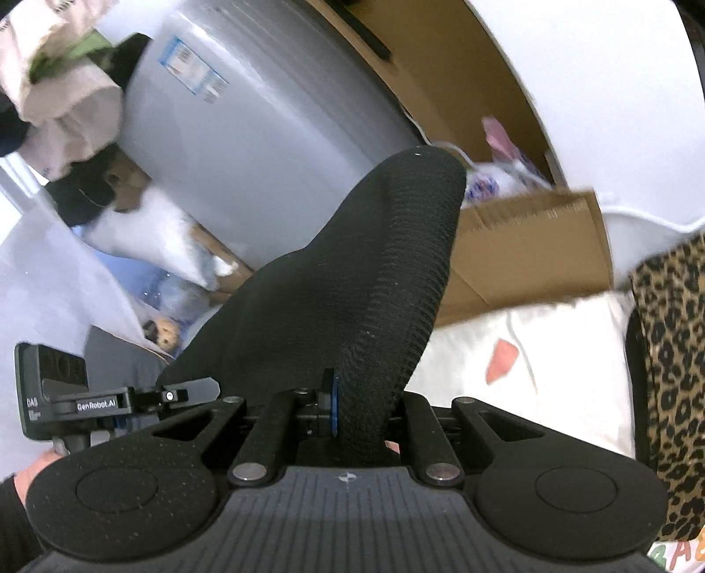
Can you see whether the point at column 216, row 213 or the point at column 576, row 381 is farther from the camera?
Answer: point at column 216, row 213
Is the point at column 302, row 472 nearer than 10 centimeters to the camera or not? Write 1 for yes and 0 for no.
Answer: 1
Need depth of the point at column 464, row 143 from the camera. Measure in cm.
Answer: 63.0
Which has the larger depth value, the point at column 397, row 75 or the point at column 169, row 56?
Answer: point at column 397, row 75
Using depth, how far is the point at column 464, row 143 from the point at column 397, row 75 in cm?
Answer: 20.7
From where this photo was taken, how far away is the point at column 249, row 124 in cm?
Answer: 48.9
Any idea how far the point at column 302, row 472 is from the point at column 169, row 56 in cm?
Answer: 63.7
